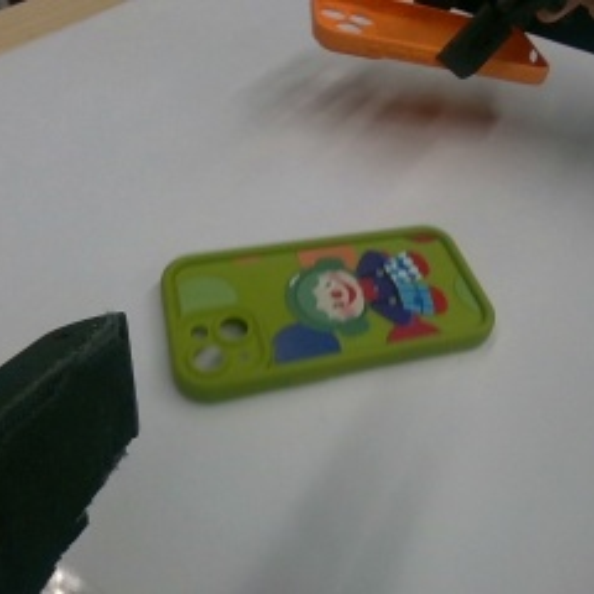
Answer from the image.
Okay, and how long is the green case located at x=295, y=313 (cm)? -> 14.9
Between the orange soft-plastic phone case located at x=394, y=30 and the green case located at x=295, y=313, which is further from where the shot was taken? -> orange soft-plastic phone case
